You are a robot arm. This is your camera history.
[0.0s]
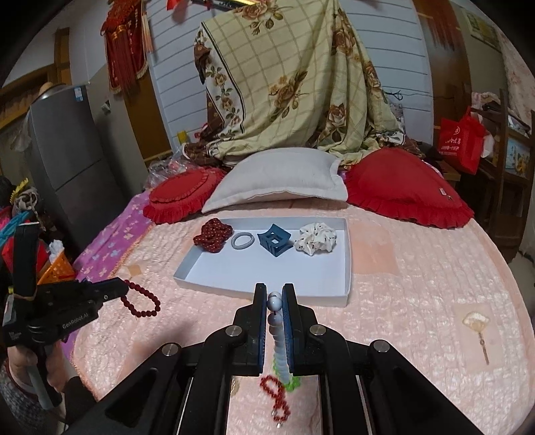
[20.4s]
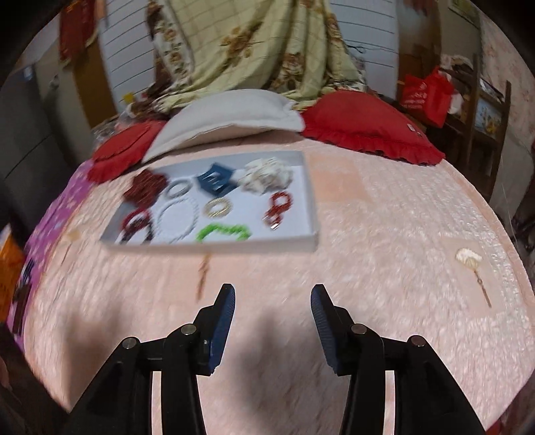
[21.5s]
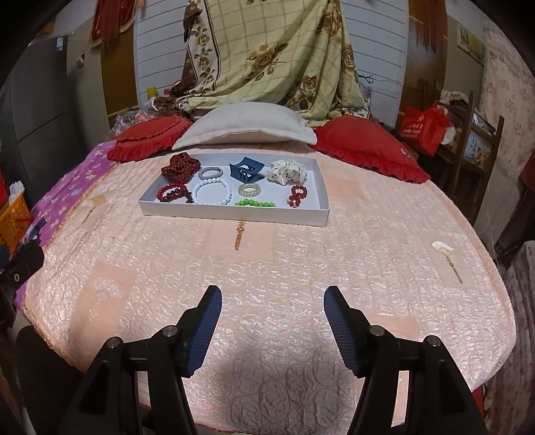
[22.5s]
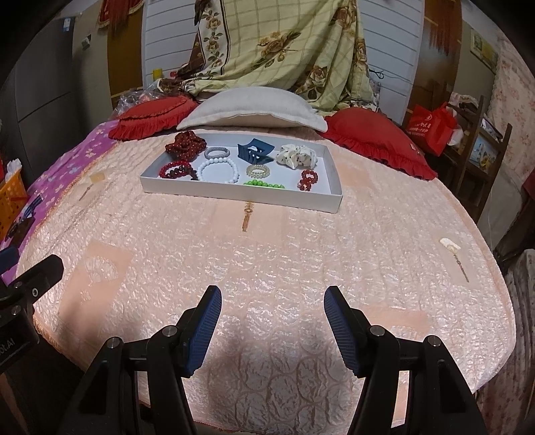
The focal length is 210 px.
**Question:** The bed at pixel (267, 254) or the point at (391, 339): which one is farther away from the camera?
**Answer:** The bed at pixel (267, 254) is further away.

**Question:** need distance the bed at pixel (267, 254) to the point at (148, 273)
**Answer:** About 14.6 cm, straight-line.

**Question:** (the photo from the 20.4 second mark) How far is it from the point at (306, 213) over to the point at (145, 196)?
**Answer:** Straight line: 29.6 cm.

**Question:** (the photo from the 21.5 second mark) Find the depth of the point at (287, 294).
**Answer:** About 23.9 cm.

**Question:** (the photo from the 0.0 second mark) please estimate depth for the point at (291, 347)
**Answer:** The camera is 7.2 cm from the point at (291, 347).

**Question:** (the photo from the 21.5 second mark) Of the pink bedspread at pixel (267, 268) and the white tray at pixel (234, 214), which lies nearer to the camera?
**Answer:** That's the pink bedspread.

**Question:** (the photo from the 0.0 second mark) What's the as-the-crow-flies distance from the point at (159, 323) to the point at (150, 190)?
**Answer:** They're about 92.9 cm apart.

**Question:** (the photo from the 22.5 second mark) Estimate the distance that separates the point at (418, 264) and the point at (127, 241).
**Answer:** Best guess: 42.2 cm.

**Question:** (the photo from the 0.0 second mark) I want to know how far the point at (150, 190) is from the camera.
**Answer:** 100.9 cm, roughly.

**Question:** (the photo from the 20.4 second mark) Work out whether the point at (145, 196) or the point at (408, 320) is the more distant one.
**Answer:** The point at (145, 196) sits farther back.

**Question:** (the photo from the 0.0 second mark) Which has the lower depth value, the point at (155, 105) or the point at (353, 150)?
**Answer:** The point at (353, 150), I think.

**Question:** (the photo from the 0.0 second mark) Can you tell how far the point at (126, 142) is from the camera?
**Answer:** 131.8 cm.

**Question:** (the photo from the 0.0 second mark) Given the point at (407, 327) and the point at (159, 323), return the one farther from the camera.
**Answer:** The point at (159, 323) is further.

